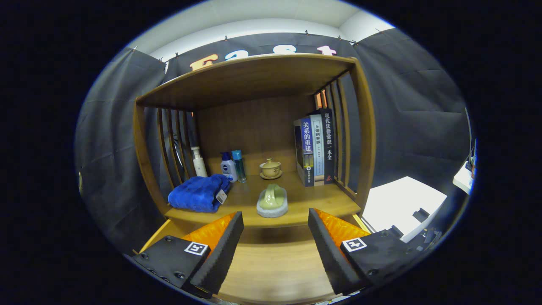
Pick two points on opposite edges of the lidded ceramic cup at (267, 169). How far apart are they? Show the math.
Real size ≈ 8.5 cm
Edge pixels: (260, 169), (281, 169)
Size in the image = 281 - 260 = 21 px
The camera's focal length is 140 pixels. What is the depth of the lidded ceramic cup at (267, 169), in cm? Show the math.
Depth = focal length * real size / size in the image = 140 * 8.5 / 21 = 56.7 cm
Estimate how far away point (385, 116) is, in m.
0.814
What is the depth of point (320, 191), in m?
0.404
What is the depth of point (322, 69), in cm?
28.7
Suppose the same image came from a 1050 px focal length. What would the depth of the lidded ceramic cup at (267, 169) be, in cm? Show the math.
Depth = focal length * real size / size in the image = 1050 * 8.5 / 21 = 425.0 cm
